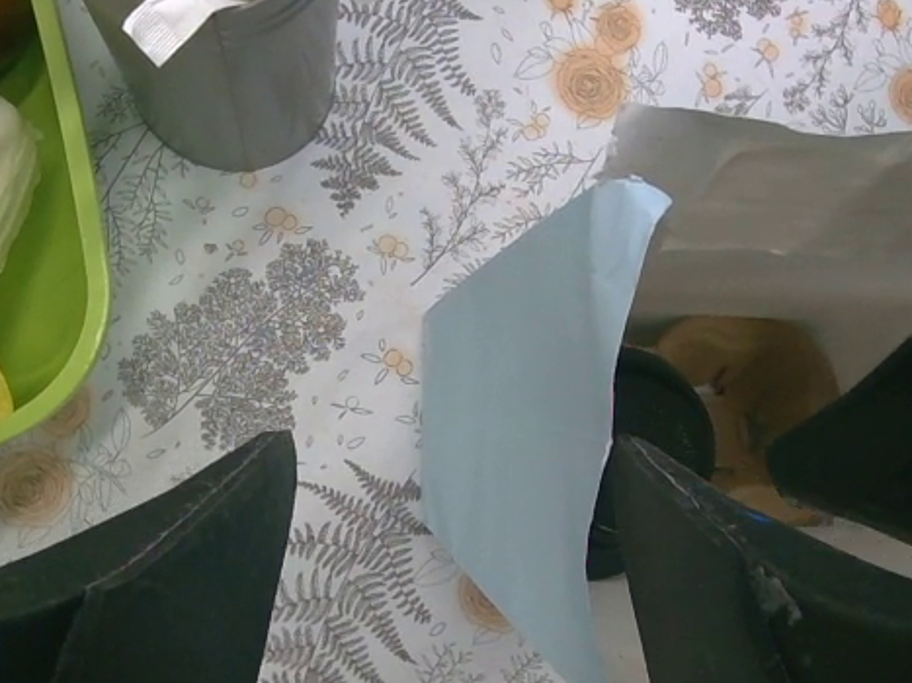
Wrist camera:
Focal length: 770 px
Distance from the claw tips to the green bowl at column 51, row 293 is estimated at 31 cm.
